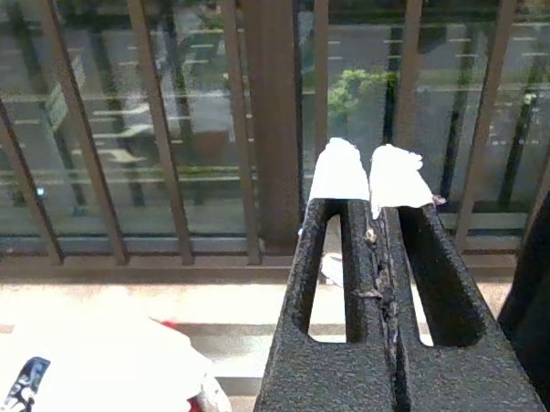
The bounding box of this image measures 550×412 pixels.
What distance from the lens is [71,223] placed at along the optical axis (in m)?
1.17

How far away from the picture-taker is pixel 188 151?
1023 millimetres

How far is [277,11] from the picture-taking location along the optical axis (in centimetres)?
81.5

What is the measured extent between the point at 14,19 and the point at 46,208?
0.40 m

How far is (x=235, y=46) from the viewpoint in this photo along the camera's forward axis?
0.86 metres

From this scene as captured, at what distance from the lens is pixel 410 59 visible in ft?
2.82

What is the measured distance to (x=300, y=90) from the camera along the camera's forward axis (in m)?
0.91

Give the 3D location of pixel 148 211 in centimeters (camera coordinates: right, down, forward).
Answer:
(-23.8, 1.1, 114.3)

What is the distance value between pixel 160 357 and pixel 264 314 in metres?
0.26

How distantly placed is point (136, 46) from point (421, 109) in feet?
1.47

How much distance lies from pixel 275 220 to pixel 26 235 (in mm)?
503

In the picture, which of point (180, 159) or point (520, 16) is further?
point (180, 159)

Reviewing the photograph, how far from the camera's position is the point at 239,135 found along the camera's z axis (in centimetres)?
98.0

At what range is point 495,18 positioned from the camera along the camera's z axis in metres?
0.81

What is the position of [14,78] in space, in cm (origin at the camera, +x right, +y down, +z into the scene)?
(-40.2, -19.7, 93.7)

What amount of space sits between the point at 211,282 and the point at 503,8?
73.7 cm

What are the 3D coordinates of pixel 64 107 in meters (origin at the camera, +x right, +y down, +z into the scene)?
(-0.337, -0.160, 0.971)

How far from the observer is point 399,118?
3.077 feet

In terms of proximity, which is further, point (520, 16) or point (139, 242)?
point (139, 242)

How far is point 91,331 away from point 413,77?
2.098 feet

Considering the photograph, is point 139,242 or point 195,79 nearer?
point 195,79
